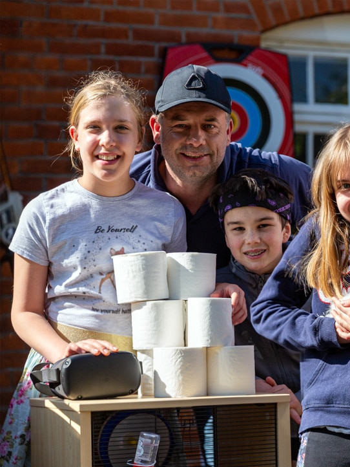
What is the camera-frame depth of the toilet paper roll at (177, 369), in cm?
368.3
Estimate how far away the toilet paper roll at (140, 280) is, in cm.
373.5
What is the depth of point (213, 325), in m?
3.727
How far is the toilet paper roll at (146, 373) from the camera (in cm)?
374.0
